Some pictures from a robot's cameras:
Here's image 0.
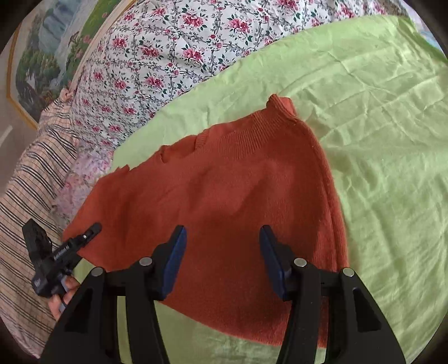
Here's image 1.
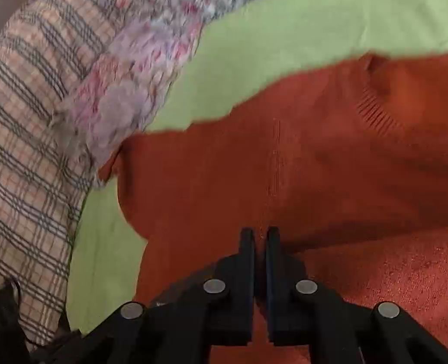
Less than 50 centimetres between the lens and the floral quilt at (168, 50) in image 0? yes
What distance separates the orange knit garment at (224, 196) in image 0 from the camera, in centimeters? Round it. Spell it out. eighteen centimetres
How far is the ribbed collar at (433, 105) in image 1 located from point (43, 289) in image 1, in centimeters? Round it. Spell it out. sixty-five centimetres
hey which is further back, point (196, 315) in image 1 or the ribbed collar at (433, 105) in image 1 the ribbed collar at (433, 105) in image 1
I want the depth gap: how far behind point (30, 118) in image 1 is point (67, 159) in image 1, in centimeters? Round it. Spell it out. ten centimetres
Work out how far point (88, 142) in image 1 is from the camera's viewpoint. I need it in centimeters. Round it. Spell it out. fifty-seven centimetres
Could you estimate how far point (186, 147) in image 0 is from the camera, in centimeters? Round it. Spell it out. thirty centimetres
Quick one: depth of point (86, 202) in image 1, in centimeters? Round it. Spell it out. fifty-eight centimetres
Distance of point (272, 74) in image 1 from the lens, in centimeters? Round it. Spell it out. thirty centimetres
